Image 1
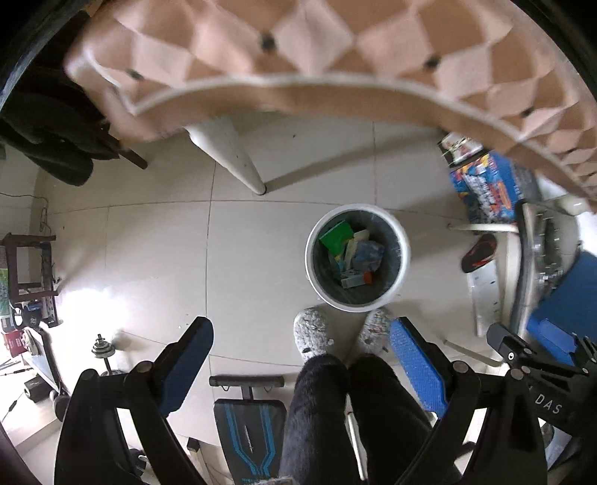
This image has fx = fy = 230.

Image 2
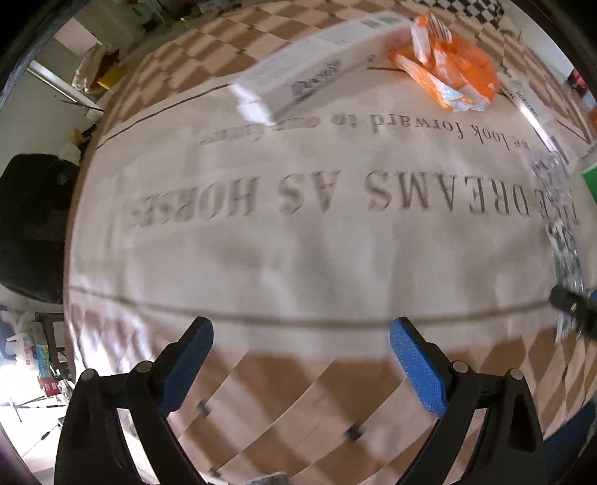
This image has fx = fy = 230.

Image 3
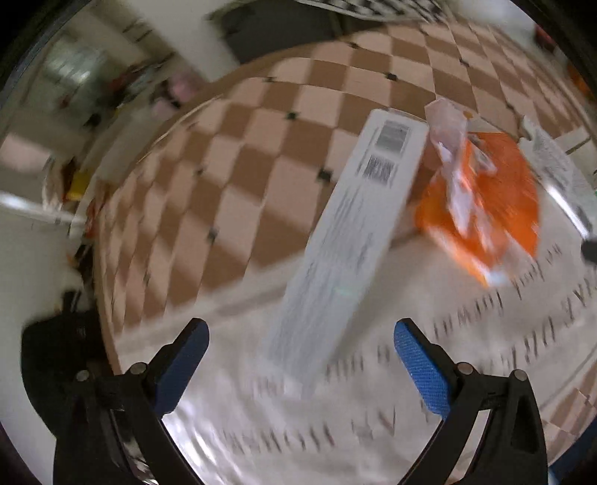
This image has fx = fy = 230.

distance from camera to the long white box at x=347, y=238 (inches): 6
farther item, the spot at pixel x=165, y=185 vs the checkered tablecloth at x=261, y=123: spot at pixel x=165, y=185
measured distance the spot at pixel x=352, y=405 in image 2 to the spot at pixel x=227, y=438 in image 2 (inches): 4
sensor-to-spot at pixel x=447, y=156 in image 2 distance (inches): 5
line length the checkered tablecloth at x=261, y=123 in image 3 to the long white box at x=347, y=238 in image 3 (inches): 5
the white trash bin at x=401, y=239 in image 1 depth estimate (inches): 20
